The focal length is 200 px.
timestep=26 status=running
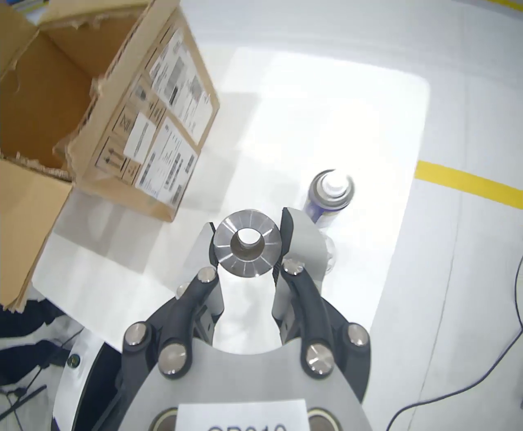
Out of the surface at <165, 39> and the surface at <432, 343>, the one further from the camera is the surface at <432, 343>.
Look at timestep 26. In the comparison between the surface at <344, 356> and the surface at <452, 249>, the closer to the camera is the surface at <344, 356>.
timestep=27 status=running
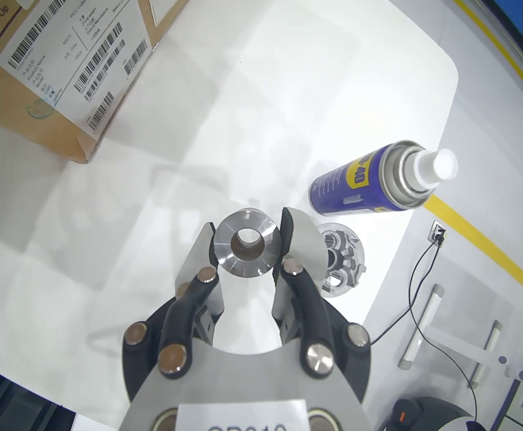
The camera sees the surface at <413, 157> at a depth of 11 cm.
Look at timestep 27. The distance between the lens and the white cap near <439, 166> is 10 cm.
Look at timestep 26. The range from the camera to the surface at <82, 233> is 36 cm.
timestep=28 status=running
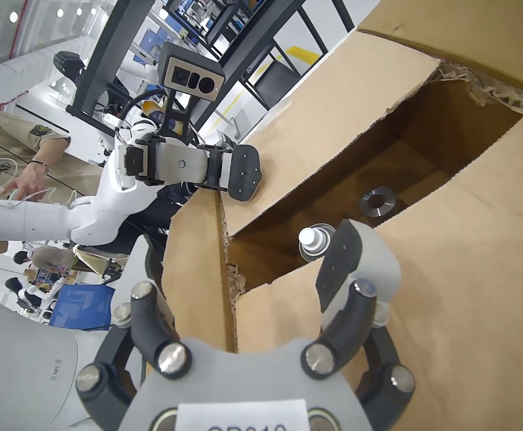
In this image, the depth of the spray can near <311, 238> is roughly 18 cm.
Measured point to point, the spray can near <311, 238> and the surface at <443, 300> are 10 cm apart.
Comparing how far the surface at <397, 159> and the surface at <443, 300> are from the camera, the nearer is the surface at <443, 300>.
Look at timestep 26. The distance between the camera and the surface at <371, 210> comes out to 27 cm.
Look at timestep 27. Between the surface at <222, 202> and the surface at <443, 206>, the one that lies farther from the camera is the surface at <443, 206>.
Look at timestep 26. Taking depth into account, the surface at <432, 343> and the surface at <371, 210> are 85 cm apart.
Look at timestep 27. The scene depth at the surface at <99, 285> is 17 cm.
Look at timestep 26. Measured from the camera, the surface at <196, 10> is 142 cm away.
